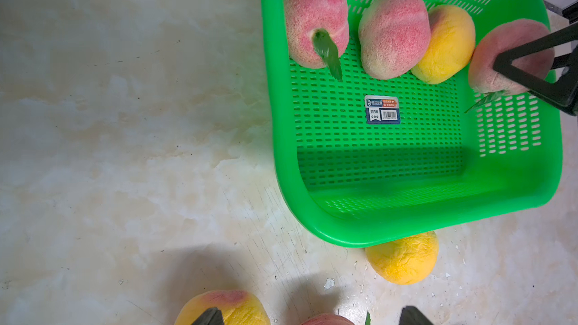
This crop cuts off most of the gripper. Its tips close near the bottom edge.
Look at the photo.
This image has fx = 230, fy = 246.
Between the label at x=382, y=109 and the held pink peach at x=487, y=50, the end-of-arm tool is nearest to the label.
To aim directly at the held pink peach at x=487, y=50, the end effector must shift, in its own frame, up.
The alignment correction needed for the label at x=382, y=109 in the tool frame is 3.8 inches right and 1.9 inches up.
